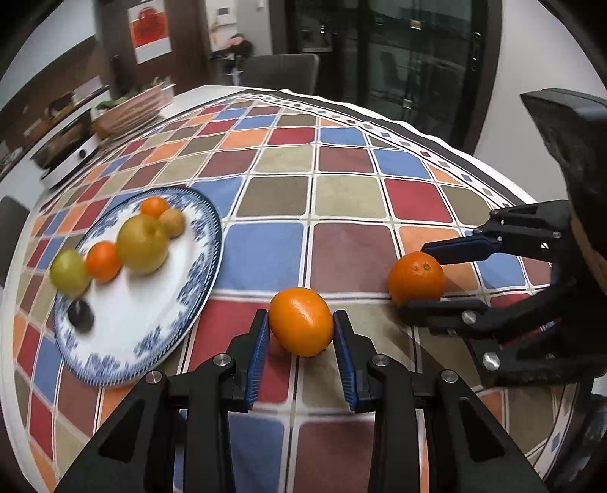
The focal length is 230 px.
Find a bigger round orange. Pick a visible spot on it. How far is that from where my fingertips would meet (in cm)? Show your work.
Where the fingertips would meet: at (300, 318), depth ≈ 13.1 cm
Bigger round orange: at (300, 317), depth ≈ 10.7 cm
Ahead = object depth − fingertip depth = 10.7 − 13.1 = -2.4 cm
Right of the fingertips ≈ 0.0 cm
Down from the fingertips ≈ -0.7 cm
Distance = √(ahead² + right² + down²) = √((-2.4)² + 0.0² + (-0.7)²) = 2.5 cm
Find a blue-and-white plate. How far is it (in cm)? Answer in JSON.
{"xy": [144, 315], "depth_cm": 14.7}
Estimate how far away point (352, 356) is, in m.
0.081
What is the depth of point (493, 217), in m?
0.126
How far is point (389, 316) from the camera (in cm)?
14.5
